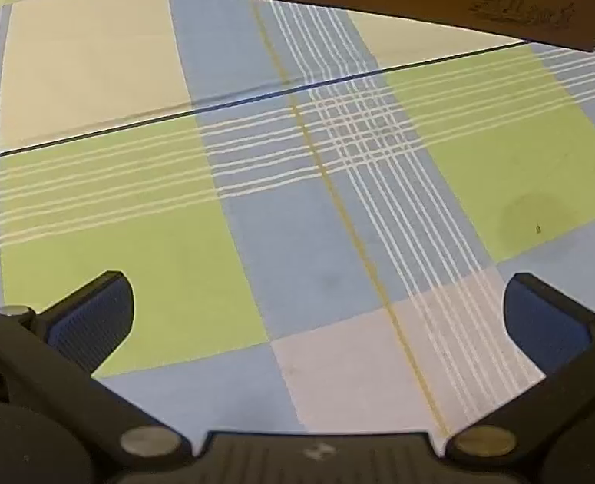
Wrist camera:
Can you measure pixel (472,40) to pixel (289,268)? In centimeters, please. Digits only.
26.1
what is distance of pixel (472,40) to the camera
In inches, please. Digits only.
17.6
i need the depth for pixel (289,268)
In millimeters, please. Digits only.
340
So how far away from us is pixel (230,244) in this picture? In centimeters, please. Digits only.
34.6
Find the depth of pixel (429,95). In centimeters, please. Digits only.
41.3
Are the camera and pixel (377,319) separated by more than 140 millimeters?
yes
